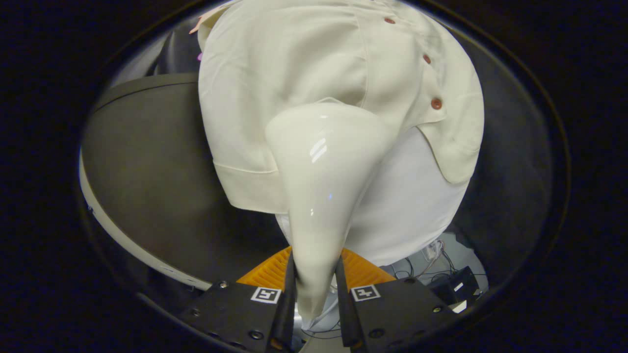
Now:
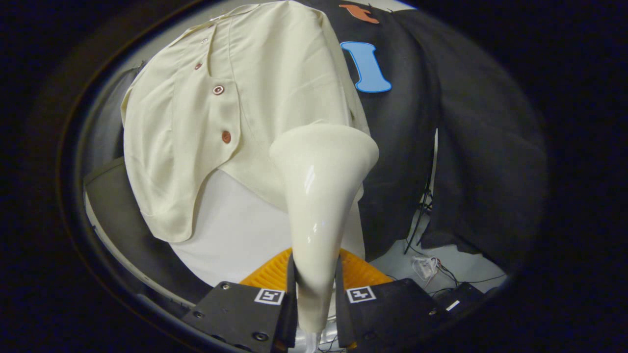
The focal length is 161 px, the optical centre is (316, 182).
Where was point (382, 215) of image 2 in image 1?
hidden
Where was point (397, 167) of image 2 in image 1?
hidden
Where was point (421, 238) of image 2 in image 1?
hidden
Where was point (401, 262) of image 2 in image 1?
hidden
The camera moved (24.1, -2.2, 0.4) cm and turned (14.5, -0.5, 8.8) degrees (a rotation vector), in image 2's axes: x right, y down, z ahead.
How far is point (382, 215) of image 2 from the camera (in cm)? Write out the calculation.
Same point in image 1: hidden, so can't triangulate
Estimated depth ~ 80.3 cm
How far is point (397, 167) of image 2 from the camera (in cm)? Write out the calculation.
Same point in image 1: hidden, so can't triangulate
Estimated depth ~ 64.9 cm
